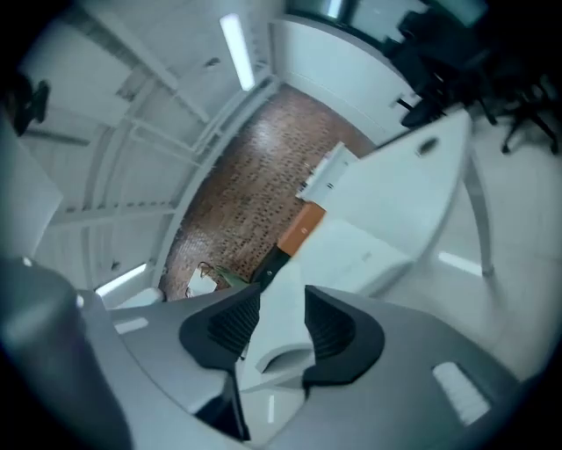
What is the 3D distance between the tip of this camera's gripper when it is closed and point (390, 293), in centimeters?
13.6

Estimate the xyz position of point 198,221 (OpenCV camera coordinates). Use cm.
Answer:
(-157.2, 2.3, 230.0)

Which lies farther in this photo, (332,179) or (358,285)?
(332,179)

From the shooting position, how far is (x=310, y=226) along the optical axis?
509 mm

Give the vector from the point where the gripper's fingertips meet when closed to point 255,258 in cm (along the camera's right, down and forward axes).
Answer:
(-46.0, 65.2, 227.1)

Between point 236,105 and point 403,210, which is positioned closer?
point 403,210

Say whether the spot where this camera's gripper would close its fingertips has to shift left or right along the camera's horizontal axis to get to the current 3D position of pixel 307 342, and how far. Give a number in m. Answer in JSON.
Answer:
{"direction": "right", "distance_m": 0.045}

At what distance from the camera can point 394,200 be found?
198 millimetres

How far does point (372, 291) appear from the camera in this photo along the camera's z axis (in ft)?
0.40

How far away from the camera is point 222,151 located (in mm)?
2142

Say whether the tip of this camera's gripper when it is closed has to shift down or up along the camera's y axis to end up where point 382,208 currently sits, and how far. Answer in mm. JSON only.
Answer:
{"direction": "up", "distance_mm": 76}

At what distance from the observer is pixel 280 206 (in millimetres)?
2232

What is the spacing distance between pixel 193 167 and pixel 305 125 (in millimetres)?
2244

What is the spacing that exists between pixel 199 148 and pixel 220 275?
2115mm

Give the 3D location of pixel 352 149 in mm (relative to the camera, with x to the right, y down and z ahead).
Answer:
(1291, -1284, 2072)

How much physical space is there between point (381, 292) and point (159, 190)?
285.6 centimetres

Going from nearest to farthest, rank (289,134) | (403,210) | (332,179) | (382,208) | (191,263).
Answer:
(403,210), (382,208), (332,179), (289,134), (191,263)

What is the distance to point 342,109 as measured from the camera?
5.979 ft

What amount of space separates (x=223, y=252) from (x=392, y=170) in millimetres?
2625

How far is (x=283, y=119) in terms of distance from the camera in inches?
80.55

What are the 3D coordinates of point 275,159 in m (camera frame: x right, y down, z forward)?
(-0.101, -1.041, 2.139)

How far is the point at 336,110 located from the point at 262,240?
277.4 centimetres

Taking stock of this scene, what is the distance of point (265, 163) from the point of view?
2.15m

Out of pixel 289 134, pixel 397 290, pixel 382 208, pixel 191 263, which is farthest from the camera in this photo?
pixel 191 263

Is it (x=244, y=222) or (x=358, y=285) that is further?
(x=244, y=222)

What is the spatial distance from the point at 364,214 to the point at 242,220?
7.178 feet

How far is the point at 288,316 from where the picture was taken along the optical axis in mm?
236
